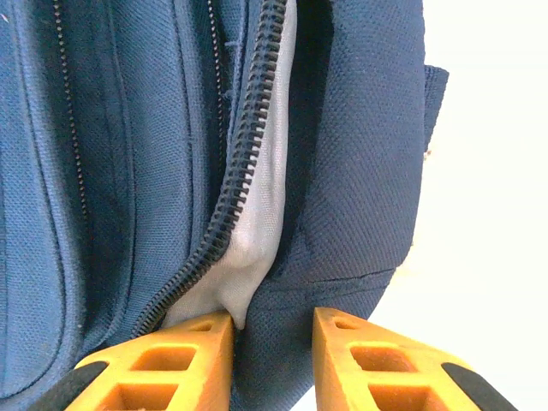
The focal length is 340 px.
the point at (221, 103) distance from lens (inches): 4
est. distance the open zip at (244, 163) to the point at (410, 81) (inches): 2
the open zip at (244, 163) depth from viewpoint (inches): 3
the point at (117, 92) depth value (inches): 4
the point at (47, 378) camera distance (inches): 4
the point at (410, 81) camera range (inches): 3
